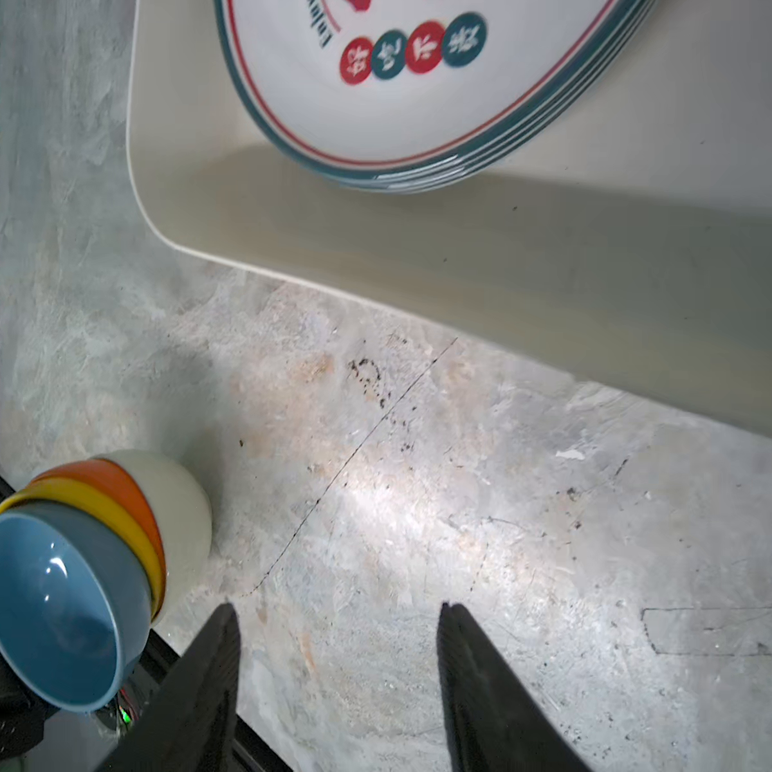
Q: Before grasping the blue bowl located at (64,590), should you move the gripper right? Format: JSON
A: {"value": false}
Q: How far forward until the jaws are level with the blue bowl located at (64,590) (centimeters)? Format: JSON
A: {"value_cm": 12.8}
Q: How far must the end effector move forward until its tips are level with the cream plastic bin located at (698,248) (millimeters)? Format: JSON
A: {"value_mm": 101}
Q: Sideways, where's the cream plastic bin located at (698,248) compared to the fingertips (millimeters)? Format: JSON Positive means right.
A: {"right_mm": 136}
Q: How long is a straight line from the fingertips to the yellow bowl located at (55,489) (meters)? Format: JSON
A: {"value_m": 0.222}
